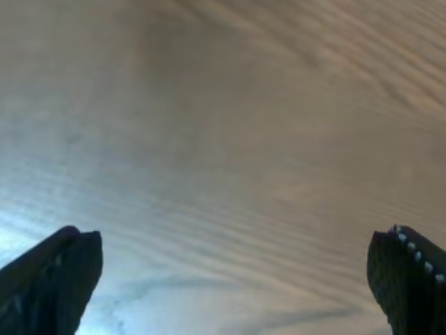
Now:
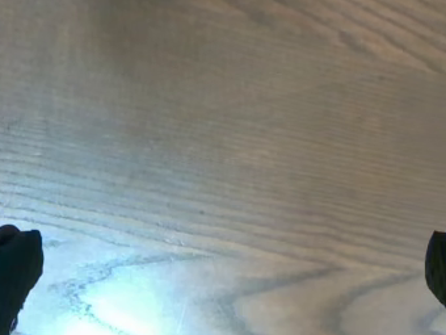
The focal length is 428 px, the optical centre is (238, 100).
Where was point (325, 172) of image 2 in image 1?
[357, 214]
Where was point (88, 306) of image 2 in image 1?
[121, 323]
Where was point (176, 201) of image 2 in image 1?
[215, 228]
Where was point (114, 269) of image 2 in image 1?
[149, 290]
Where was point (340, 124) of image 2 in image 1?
[374, 169]
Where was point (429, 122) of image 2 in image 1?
out of view
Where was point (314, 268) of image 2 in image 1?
[336, 307]
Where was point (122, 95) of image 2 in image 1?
[177, 121]
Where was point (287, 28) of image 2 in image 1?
[335, 73]
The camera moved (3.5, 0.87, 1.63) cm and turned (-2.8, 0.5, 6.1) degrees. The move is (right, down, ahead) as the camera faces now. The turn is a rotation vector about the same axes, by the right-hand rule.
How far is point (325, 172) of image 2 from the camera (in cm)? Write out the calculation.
Match in image 1: (357, 214)
Lens distortion: small
Corrected for the turn = (357, 214) rotated by (2.8, -0.5, -6.1) degrees = (362, 179)
Parallax in x = 362 - 325 = 37 px
Pixels from centre = 362 - 238 = 124 px
Depth = (focal length * move right - pixels from centre * move ahead) / parallax = (428 * 3.5 - 124 * 1.63) / 37 = (1498 - 202.12) / 37 = 1295.88 / 37 = 35.0 cm
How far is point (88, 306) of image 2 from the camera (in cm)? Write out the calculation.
Match in image 1: (121, 323)
Lens distortion: small
Corrected for the turn = (121, 323) rotated by (2.8, -0.5, -6.1) degrees = (143, 309)
Parallax in x = 143 - 88 = 55 px
Pixels from centre = 143 - 238 = -95 px
Depth = (focal length * move right - pixels from centre * move ahead) / parallax = (428 * 3.5 - (-95) * 1.63) / 55 = (1498 - (-154.85)) / 55 = 1652.85 / 55 = 30.1 cm
